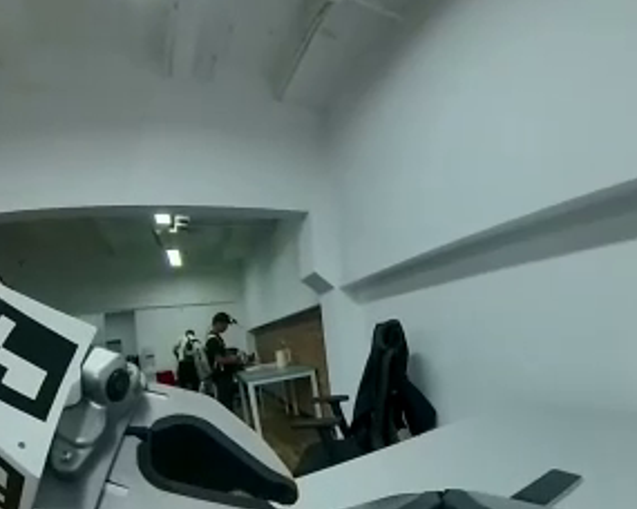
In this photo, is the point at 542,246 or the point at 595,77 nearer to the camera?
the point at 595,77

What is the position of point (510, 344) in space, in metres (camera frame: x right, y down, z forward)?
(0.809, 0.375, 1.248)

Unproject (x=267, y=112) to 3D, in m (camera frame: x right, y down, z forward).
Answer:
(-0.460, -1.166, 2.943)

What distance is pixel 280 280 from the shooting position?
4613mm

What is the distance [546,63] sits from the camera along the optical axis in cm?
100.4

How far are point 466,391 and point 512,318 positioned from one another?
0.516m

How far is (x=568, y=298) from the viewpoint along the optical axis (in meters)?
0.994

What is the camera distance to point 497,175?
3.975 feet

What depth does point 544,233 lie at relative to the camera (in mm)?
1125

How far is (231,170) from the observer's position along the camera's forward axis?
2757 millimetres

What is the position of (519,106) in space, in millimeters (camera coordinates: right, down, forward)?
(704, -607, 1118)

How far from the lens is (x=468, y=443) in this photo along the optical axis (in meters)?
0.777

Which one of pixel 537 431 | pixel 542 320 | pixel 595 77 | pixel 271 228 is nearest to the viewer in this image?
pixel 537 431

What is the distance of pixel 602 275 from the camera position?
0.875 metres

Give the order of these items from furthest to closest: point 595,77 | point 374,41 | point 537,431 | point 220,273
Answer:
point 220,273, point 374,41, point 595,77, point 537,431

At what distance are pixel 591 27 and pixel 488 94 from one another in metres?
0.495

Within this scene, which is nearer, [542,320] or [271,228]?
[542,320]

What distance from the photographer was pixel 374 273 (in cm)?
216.1

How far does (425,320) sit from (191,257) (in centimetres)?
625.6

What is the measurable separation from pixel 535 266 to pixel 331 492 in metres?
1.105

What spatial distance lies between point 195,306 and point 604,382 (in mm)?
7264

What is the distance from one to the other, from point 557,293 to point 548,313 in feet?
0.298
